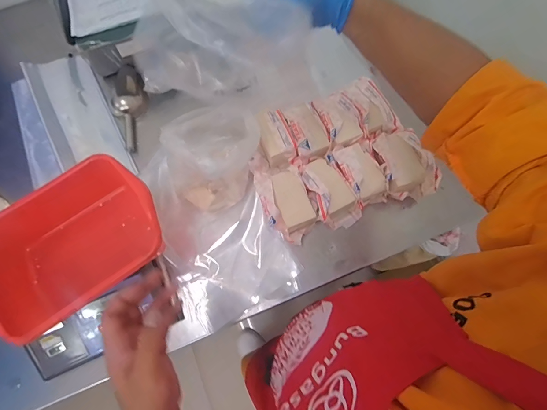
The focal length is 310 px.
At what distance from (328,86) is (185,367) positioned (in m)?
1.272

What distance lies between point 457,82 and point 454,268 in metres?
0.208

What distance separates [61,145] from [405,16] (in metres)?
0.733

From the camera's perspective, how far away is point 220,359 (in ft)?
4.556

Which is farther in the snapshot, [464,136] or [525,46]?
[525,46]

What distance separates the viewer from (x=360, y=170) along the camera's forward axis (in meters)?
0.625

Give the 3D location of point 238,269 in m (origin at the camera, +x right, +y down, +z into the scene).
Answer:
(-0.073, 0.136, 0.647)

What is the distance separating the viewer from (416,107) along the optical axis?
39.3 centimetres

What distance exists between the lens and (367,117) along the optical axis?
0.675m

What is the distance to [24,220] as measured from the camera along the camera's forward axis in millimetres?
557

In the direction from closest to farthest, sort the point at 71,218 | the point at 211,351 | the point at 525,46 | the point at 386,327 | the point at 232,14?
the point at 386,327
the point at 232,14
the point at 525,46
the point at 71,218
the point at 211,351

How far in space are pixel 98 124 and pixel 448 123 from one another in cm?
78.3

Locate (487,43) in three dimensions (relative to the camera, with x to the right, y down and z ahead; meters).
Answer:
(0.390, -0.295, 0.556)

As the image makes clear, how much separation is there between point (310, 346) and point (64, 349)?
498 millimetres

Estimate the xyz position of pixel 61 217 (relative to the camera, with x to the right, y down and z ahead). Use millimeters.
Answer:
(-405, 25, 585)

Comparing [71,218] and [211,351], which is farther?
[211,351]

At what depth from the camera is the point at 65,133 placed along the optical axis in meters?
0.738

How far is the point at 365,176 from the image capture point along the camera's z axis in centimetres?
63.8

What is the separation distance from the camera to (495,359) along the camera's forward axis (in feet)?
0.675

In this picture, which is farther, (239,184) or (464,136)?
(239,184)

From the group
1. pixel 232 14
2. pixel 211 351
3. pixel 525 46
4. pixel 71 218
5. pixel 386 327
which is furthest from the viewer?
pixel 211 351

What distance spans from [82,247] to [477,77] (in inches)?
27.08

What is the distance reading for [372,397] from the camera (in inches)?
9.69
